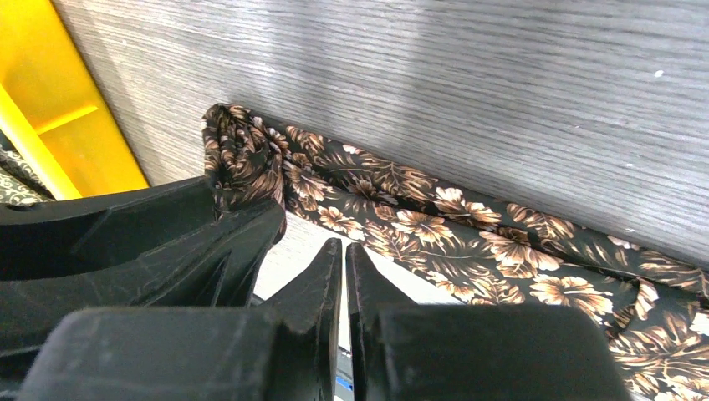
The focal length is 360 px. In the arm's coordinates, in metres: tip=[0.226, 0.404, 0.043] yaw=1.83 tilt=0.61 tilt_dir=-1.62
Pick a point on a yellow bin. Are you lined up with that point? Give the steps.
Yellow bin: at (58, 124)
Spot straight below the gripper: (368, 220)
Offset right in the picture: about -0.210 m
Offset up in the picture: about 0.002 m
Picture right, in the arm's axes = (cos(yaw), sin(yaw)) = (cos(1.83), sin(1.83)) = (-0.256, 0.967)
Picture up, in the arm's axes = (-sin(yaw), cos(yaw)) = (-0.967, -0.256)
Move = offset right * picture right + offset up * picture up = -0.210 * (-0.256, 0.967) + 0.002 * (-0.967, -0.256) = (0.052, -0.204) m
Target = tip + move = (0.226, 0.404) + (0.052, -0.204) = (0.278, 0.200) m
Distance to move = sqrt(0.052^2 + (-0.204)^2) = 0.211 m
Lined up (within 0.02 m)? 0.211 >= 0.02, so no
